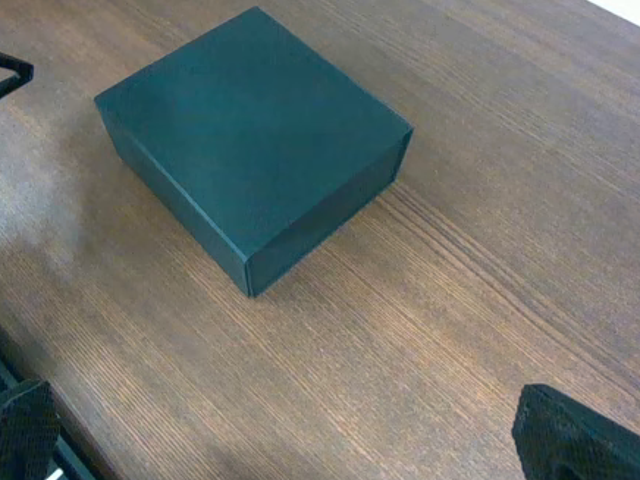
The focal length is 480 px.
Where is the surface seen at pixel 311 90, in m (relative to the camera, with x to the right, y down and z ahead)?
(-0.007, -0.129, 0.410)

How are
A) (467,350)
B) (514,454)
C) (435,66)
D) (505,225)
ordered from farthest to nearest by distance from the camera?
(435,66), (505,225), (467,350), (514,454)

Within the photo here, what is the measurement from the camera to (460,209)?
0.47m

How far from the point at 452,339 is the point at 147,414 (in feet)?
0.84

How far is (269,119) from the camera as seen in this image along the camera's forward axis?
1.291ft

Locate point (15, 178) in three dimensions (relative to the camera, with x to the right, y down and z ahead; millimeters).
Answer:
(-302, -61, 448)

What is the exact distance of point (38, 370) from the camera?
1.217ft

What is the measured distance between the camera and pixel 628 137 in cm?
52.2

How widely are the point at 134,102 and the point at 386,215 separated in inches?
9.79

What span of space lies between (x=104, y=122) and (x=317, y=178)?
0.20 meters

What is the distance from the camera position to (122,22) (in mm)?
553

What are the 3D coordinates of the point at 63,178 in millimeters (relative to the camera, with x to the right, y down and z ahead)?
(-254, -61, 452)

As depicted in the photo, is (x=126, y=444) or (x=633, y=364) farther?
(x=633, y=364)

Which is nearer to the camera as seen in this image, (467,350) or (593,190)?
(467,350)

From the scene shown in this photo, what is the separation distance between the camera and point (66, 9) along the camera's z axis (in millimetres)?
557

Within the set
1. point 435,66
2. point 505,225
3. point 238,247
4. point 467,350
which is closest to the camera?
point 238,247

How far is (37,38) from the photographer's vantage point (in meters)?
0.53

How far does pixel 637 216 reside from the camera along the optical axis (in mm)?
478

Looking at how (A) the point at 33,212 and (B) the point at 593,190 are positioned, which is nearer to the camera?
(A) the point at 33,212

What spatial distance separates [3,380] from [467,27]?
0.61 m

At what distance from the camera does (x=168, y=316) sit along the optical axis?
1.311 ft

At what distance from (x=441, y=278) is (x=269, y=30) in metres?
0.28

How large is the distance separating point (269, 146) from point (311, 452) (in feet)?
0.79
